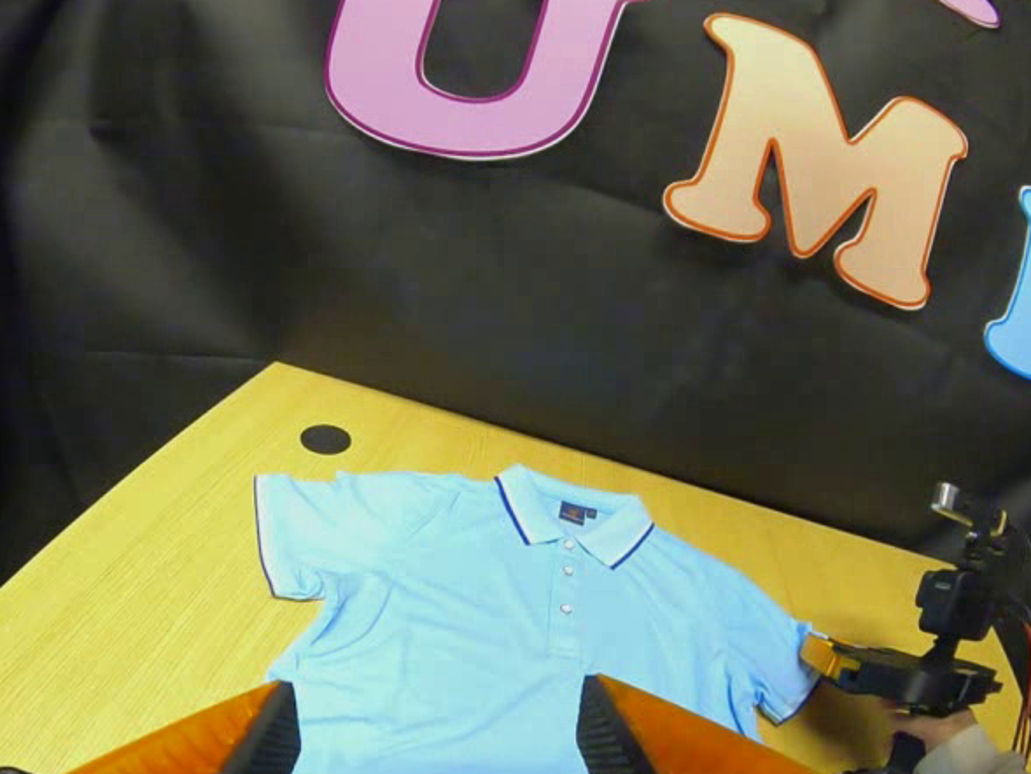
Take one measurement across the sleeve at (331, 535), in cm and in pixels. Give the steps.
Physical size ≈ 12.7 cm
Edge pixels: (258, 537), (410, 534)
Size in pixels = sqrt((410 - 258)^2 + (537 - 534)^2) = 152 px
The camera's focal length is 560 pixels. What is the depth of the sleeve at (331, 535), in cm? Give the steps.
Depth = focal length * physical size / size in pixels = 560 * 12.7 / 152 = 46.8 cm
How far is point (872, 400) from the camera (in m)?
0.51
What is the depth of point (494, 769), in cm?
29.5
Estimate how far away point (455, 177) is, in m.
0.48
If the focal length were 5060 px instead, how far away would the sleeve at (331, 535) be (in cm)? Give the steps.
Depth = focal length * physical size / size in pixels = 5060 * 12.7 / 152 = 422.8 cm
